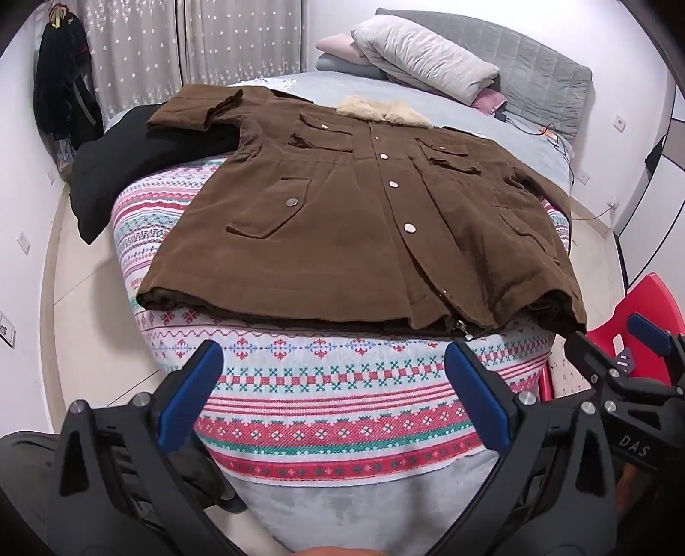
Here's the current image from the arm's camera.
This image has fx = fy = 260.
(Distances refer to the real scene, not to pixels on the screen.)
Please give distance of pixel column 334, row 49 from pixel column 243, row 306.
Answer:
~199.3 cm
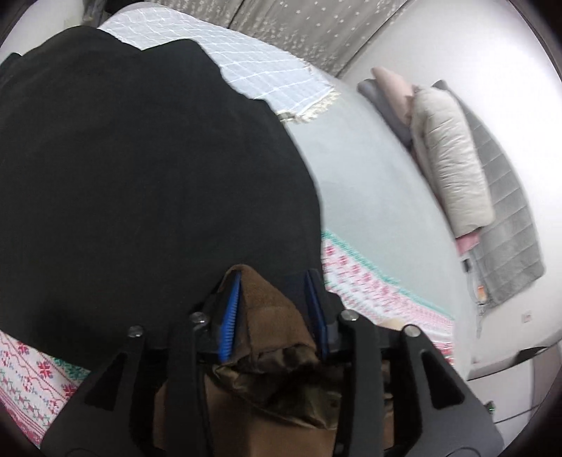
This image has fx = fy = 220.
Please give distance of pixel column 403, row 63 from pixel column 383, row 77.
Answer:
~88.8 cm
